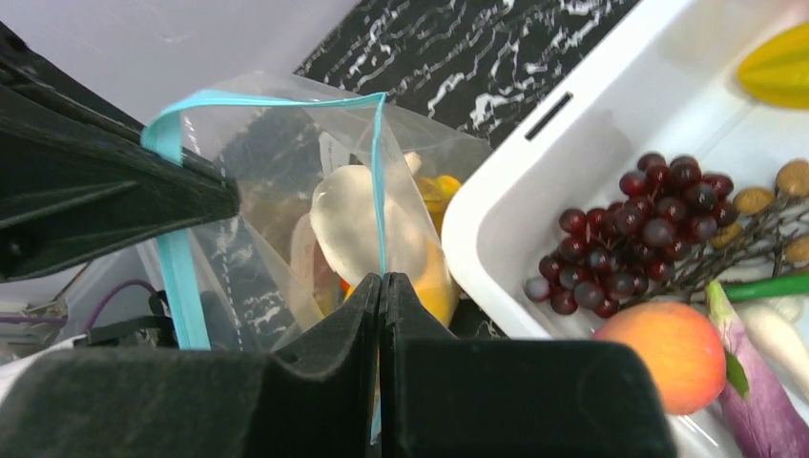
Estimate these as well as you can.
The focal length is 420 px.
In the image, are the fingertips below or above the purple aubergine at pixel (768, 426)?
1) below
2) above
2
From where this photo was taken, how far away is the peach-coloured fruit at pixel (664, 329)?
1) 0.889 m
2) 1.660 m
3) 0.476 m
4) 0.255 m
4
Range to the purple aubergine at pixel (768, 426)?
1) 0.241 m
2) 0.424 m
1
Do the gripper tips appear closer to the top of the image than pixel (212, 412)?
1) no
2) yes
2
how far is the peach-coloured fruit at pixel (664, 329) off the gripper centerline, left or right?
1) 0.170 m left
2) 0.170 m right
2
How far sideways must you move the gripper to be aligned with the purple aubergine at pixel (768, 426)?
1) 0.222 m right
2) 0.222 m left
1
